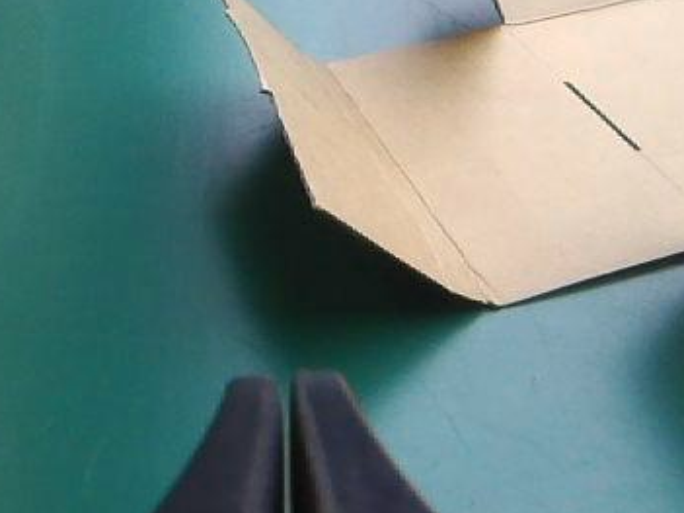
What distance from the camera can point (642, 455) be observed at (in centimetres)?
32.2

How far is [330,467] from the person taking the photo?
9.4cm

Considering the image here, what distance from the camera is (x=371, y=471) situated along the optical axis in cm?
9.3

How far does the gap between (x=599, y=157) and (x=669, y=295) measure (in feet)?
0.279

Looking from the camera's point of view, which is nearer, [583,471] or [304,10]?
[583,471]

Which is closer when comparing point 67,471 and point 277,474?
point 277,474

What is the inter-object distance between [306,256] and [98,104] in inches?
5.88

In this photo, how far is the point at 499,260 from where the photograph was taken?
0.386m

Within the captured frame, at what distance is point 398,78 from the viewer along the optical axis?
47.9cm

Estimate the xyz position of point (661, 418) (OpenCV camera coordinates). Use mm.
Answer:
(105, 53, 332)

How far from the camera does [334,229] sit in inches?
15.67

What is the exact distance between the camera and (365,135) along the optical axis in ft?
1.418

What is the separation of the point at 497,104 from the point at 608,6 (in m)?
0.116

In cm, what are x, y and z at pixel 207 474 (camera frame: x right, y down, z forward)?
(-1.3, 2.1, 9.2)

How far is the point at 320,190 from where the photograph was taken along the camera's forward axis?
31.1 centimetres

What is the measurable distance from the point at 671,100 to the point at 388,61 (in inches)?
5.34

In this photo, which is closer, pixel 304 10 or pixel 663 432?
pixel 663 432

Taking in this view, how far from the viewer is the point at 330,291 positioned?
0.372m

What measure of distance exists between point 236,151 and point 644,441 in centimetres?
21.1

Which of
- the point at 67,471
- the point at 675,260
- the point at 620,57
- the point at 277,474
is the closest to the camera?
the point at 277,474

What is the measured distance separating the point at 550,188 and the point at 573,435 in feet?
0.419

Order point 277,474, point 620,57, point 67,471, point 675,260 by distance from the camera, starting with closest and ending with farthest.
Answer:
point 277,474 < point 67,471 < point 675,260 < point 620,57

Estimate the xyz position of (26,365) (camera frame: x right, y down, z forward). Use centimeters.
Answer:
(-11.3, 3.9, 34.3)
